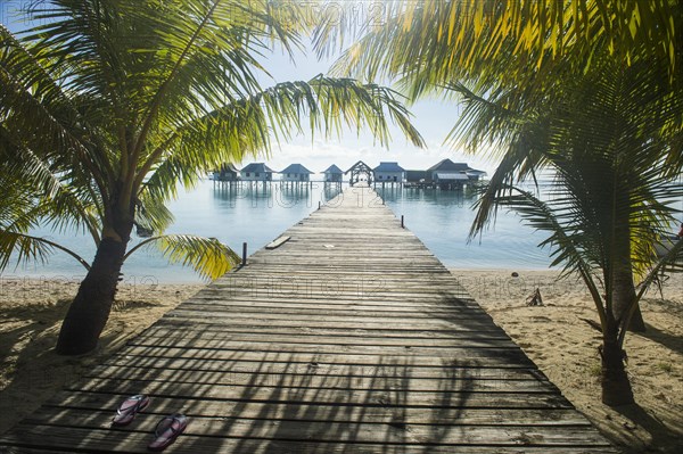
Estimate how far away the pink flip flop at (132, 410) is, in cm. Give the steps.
Edge pixels: (113, 426), (145, 394)
True size: about 22.4 cm
Size in the image = sqrt((145 - 113)^2 + (426 - 394)^2) = 45 px
Focal length: about 420 px
Depth = focal length * true size / size in the image = 420 * 22.4 / 45 = 209.1 cm
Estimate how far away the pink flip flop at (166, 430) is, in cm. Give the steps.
Edge pixels: (184, 414), (150, 450)
True size: about 22.8 cm
Size in the image = sqrt((184 - 150)^2 + (450 - 414)^2) = 50 px
Depth = focal length * true size / size in the image = 420 * 22.8 / 50 = 191.5 cm
